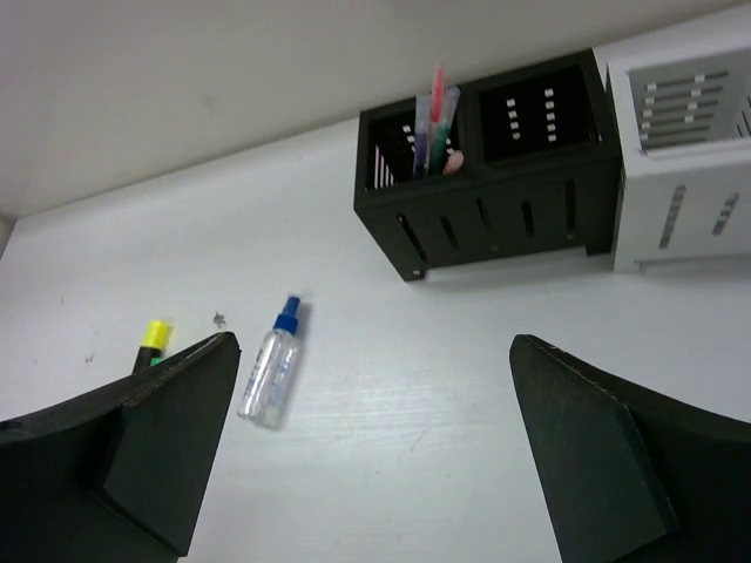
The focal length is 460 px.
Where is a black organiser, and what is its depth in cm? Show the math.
Location: (533, 190)
Edge pixels: (359, 215), (618, 145)
Size in the image = sqrt((618 - 359)**2 + (215 - 145)**2) = 268 px
Physical size ~ 18.4 cm
Depth = focal length * physical size / size in the image = 460 * 18.4 / 268 = 31.6 cm
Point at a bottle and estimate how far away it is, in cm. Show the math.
Location: (266, 392)
Edge pixels: (257, 423), (298, 300)
Size in the image = sqrt((298 - 257)**2 + (423 - 300)**2) = 130 px
Physical size ~ 12.7 cm
Depth = focal length * physical size / size in the image = 460 * 12.7 / 130 = 44.9 cm
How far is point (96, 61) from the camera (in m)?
0.529
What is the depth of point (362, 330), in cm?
45.5
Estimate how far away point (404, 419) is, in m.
0.400
